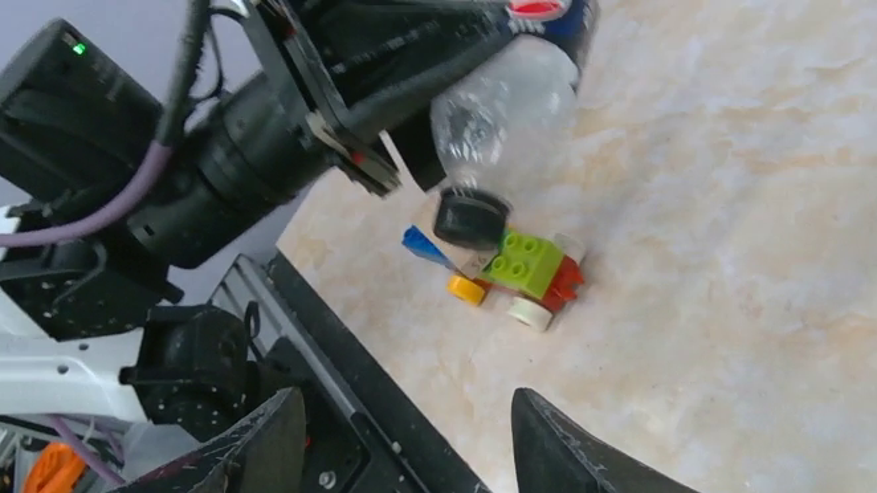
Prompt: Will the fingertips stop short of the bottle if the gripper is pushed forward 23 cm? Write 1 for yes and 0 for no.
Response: 0

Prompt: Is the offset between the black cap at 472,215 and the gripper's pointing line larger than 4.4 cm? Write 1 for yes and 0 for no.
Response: 0

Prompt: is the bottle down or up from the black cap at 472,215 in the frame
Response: up

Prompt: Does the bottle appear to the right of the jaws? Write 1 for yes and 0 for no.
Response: 1

